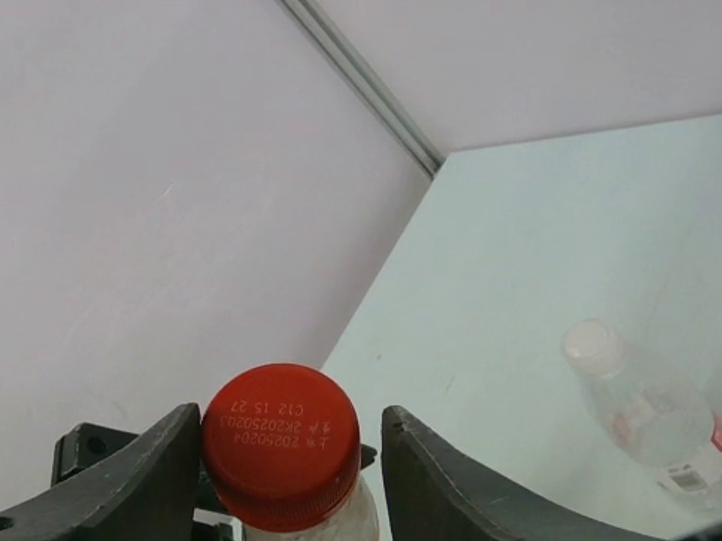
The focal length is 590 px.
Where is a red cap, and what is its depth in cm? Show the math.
Position in the image: (279, 429)
Edges: (281, 364), (281, 531)
Size in the image = 531 - 364 = 167 px
Actual size ≈ 4.1 cm
Distance from the camera = focal length · actual size / size in the image = 590 · 4.1 / 167 = 14.5 cm
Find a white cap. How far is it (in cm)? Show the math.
Position in the image: (594, 347)
Edges: (573, 327), (615, 369)
Size in the image = √((615 - 573)² + (369 - 327)²) = 59 px
Actual size ≈ 3.4 cm
Distance from the camera = focal length · actual size / size in the image = 590 · 3.4 / 59 = 34.0 cm
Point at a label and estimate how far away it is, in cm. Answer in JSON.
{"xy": [713, 461], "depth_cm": 38.4}
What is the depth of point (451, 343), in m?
0.737
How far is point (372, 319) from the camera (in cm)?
88.2
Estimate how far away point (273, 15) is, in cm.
82.9
